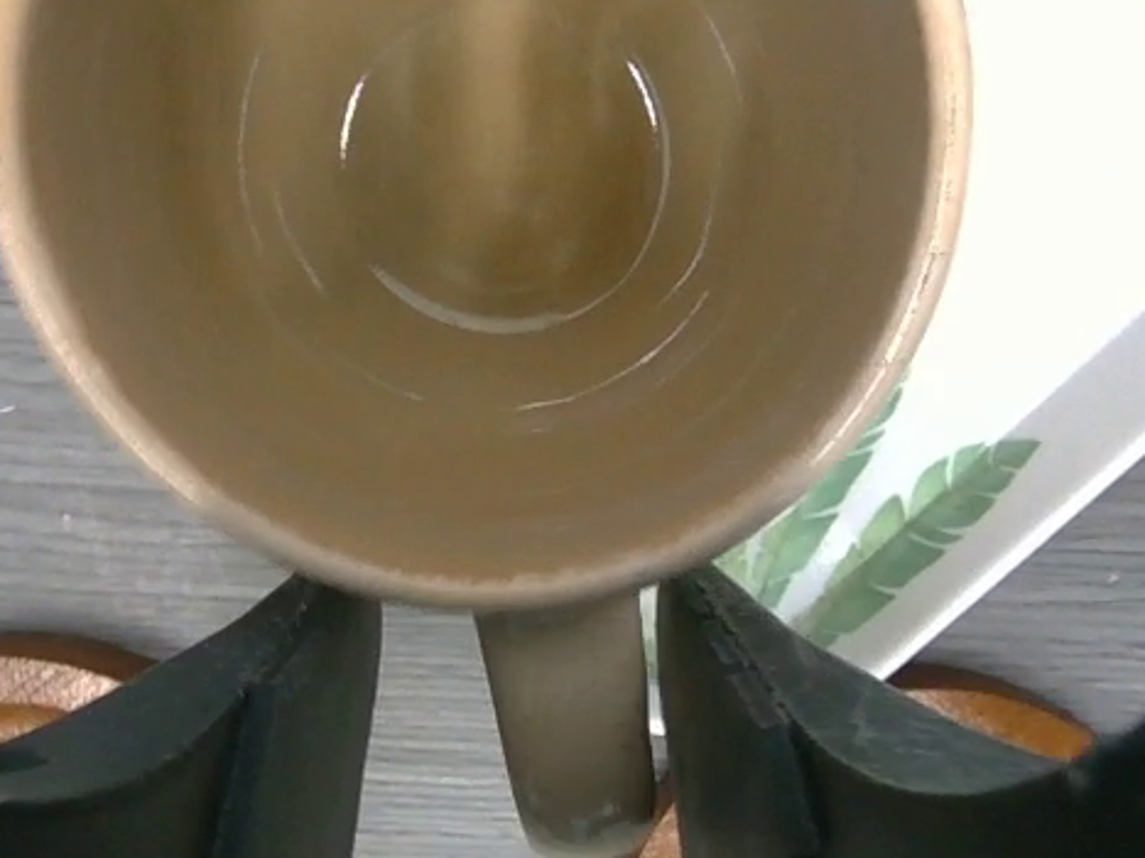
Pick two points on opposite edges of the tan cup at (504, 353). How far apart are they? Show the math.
Real span ~ 7.6 cm
Opposite edges: (52, 353), (905, 353)
Span in pixels = 905 - 52 = 853 px
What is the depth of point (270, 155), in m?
0.141
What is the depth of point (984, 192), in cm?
17.8
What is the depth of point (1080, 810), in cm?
4.1
